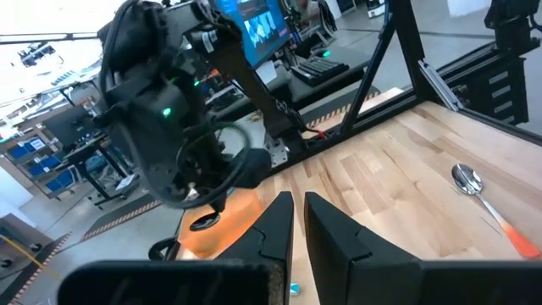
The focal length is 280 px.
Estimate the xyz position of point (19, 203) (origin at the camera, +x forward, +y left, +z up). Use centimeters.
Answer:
(450.4, 422.0, -80.9)

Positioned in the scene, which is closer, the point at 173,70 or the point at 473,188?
the point at 173,70

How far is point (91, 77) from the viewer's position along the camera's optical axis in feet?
15.978

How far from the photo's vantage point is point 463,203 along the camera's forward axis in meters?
0.404

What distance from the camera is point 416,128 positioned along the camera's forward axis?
63.3 centimetres

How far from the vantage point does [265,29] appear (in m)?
1.124

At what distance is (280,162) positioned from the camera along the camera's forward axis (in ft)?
2.516

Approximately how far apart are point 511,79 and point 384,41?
0.348 meters

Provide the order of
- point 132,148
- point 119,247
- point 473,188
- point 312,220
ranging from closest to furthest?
point 312,220
point 132,148
point 473,188
point 119,247

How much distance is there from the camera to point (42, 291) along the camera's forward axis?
287.0 cm

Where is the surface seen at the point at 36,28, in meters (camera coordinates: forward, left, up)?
(3.603, 3.137, 1.678)

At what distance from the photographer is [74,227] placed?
4.206 meters

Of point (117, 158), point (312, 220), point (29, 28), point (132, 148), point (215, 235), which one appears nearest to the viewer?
point (312, 220)

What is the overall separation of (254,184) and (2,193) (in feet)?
19.340

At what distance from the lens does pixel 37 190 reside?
490.8cm

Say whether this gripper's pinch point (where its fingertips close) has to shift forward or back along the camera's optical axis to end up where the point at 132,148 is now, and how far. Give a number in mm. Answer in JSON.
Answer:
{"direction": "forward", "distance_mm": 154}

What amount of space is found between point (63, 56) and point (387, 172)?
5885 mm

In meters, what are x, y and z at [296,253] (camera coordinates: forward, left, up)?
(0.482, -0.041, -0.174)

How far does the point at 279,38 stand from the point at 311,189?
0.895 meters

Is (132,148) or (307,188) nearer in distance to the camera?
(132,148)

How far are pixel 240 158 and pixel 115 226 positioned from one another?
3846 millimetres

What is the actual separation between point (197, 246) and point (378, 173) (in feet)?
1.347

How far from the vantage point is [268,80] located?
1.135 meters

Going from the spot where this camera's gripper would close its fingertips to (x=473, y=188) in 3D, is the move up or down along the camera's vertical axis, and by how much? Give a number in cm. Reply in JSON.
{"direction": "down", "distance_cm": 3.1}

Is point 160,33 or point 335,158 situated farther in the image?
point 335,158

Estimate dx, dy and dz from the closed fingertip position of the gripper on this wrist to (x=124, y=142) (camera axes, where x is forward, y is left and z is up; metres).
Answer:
(0.149, 0.152, 0.031)

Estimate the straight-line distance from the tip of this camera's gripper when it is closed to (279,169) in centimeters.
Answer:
65.9
